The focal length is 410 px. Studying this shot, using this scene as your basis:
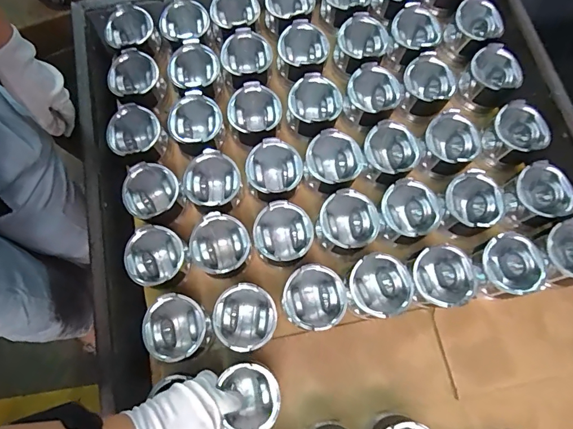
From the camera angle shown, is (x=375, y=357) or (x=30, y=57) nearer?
(x=30, y=57)

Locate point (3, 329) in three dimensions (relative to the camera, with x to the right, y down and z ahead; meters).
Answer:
(-0.439, 0.179, 0.616)

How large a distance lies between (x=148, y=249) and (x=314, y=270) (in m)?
0.243

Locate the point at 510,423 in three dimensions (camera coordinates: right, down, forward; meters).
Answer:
(0.300, 0.282, 0.588)

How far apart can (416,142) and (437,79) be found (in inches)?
4.90

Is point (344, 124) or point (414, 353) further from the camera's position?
point (344, 124)

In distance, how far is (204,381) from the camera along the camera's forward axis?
0.489 m

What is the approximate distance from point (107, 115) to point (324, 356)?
0.503m

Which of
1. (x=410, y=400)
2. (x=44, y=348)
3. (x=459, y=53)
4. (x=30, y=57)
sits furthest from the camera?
(x=44, y=348)

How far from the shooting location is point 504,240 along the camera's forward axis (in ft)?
2.006

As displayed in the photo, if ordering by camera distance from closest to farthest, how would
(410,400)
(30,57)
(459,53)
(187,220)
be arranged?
1. (30,57)
2. (410,400)
3. (187,220)
4. (459,53)

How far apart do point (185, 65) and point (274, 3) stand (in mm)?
181

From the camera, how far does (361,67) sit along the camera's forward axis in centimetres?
64.3

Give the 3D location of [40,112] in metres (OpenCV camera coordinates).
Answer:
(-0.317, -0.132, 0.508)

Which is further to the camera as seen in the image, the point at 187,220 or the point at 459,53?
the point at 459,53

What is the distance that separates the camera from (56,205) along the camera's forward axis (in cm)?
64.4

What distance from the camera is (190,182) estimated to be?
59.1 centimetres

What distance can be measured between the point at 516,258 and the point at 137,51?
647 millimetres

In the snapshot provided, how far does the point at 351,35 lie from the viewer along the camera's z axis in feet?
2.345

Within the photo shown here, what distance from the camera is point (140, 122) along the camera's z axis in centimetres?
63.9

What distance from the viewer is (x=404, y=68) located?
2.335 ft

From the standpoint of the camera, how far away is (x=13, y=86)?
0.474m

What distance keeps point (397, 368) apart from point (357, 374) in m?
0.056
